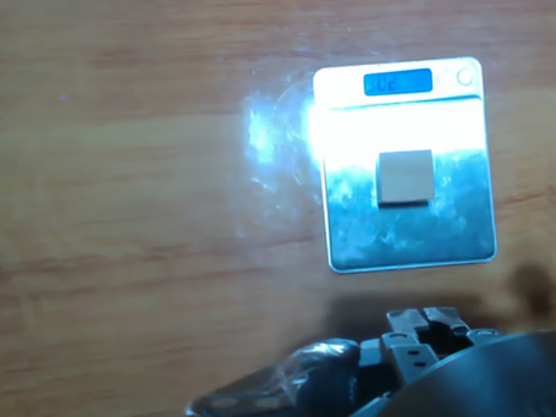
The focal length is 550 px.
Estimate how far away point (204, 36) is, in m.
0.359
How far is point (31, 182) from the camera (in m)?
0.358
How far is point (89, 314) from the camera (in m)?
0.356
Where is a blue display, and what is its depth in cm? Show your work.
Pixel: (409, 81)
Edges: (364, 85), (432, 79)
Apparent span = sqrt((432 - 364)**2 + (85 - 79)**2) = 68 px
True span ~ 4.3 cm
Distance from the camera = focal length * true span / apparent span = 550 * 4.3 / 68 = 34.8 cm
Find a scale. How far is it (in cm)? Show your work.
Pixel: (398, 110)
Edges: (394, 63), (411, 267)
Apparent span = sqrt((411 - 394)**2 + (267 - 63)**2) = 205 px
True span ~ 12.9 cm
Distance from the camera = focal length * true span / apparent span = 550 * 12.9 / 205 = 34.6 cm
